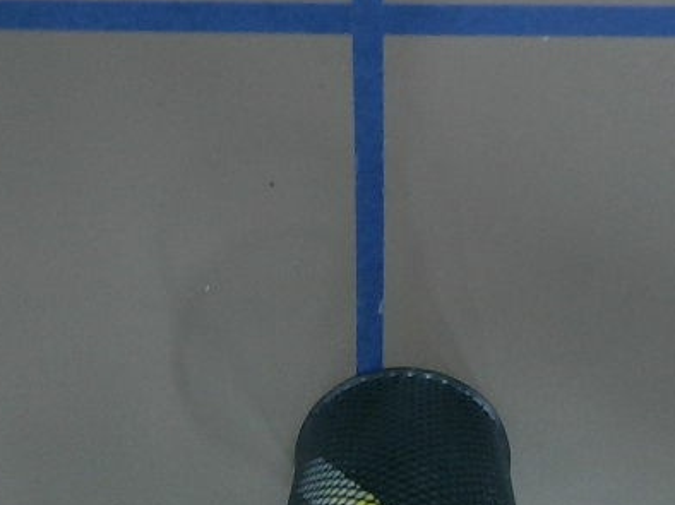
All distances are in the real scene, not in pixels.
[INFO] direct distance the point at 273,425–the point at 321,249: 0.08 m
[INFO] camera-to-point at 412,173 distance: 0.27 m
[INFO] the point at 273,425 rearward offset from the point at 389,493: 0.06 m
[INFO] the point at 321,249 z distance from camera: 0.28 m
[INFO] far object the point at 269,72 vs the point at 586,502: the point at 586,502
